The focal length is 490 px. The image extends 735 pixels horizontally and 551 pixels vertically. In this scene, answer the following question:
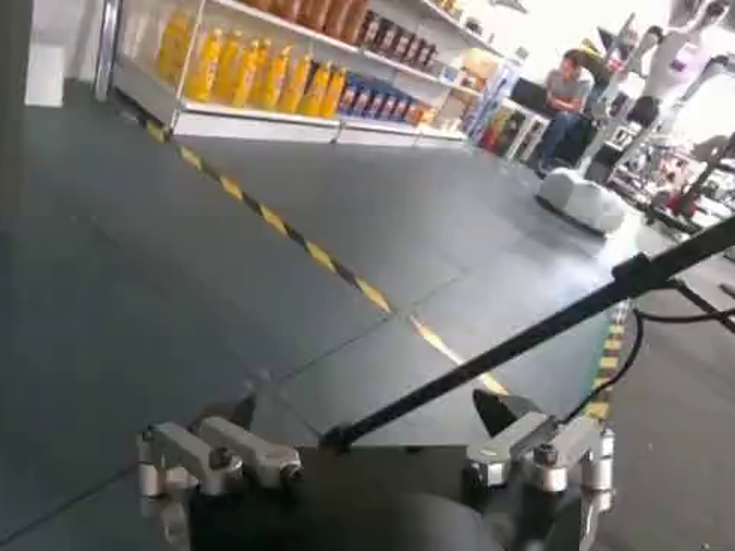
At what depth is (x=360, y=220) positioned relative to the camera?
4.959 feet

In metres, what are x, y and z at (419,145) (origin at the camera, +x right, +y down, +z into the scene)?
(0.306, -0.767, 2.927)

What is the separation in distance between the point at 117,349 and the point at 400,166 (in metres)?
1.84

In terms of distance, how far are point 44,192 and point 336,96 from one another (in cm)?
134.5

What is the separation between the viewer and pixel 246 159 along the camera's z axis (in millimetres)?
1552

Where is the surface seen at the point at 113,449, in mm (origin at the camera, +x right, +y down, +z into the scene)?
(-291, 199, 537)

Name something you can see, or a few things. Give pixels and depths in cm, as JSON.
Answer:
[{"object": "dark floor", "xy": [86, 316], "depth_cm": 69.0}, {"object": "thin black rod", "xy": [568, 313], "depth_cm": 49.6}]

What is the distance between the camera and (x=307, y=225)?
1315 millimetres

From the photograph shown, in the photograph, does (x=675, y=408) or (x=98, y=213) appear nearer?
(x=98, y=213)

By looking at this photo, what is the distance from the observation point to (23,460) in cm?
48.2

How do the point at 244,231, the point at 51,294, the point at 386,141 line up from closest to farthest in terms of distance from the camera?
the point at 51,294
the point at 244,231
the point at 386,141

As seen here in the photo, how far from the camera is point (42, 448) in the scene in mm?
502

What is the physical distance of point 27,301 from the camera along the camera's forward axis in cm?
66.4

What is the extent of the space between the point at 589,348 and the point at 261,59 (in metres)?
1.41

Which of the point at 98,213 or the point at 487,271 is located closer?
the point at 98,213

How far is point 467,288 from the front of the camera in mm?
1413

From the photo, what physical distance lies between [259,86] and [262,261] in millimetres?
943

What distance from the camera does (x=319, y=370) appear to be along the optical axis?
2.706 ft
